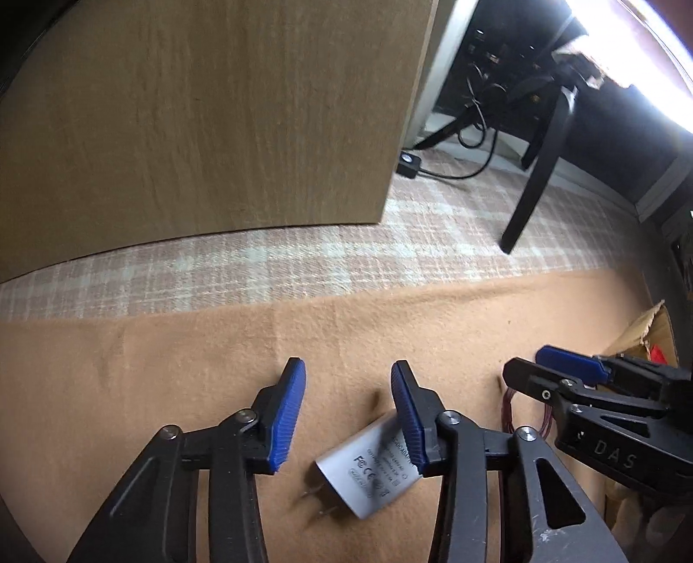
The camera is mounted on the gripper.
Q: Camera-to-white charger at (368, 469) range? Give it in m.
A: 0.094
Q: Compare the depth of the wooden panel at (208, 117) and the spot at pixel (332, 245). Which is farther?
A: spot at pixel (332, 245)
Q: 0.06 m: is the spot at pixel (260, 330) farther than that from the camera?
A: Yes.
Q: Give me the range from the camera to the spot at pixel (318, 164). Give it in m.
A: 0.133
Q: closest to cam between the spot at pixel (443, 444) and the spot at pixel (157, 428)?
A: spot at pixel (443, 444)
